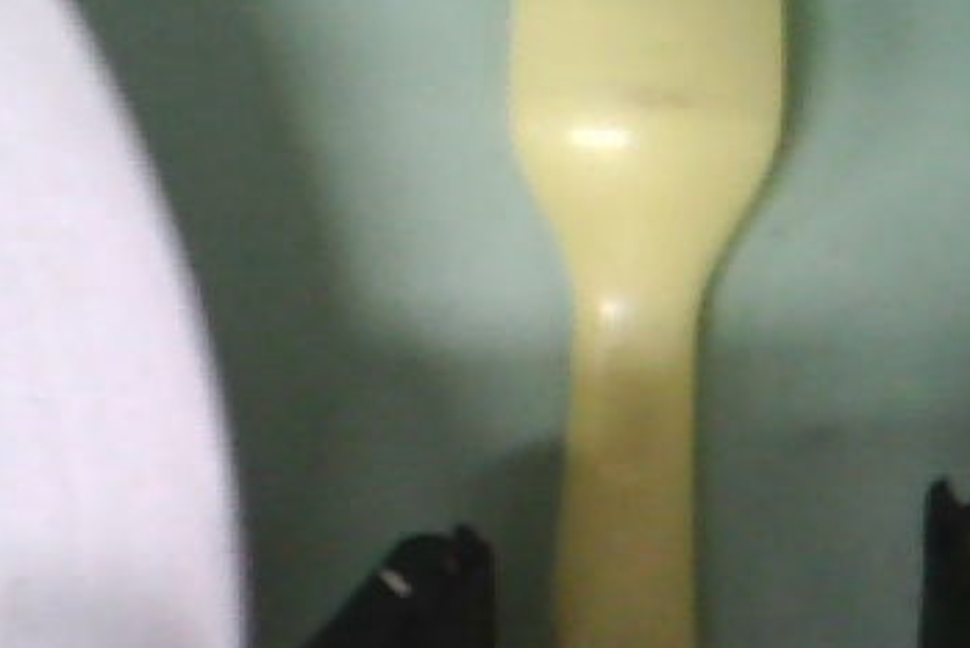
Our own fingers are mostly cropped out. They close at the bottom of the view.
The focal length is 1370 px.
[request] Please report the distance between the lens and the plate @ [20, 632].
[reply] Approximately 12.4 cm.
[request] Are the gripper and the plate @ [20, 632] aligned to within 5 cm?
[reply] Nope.
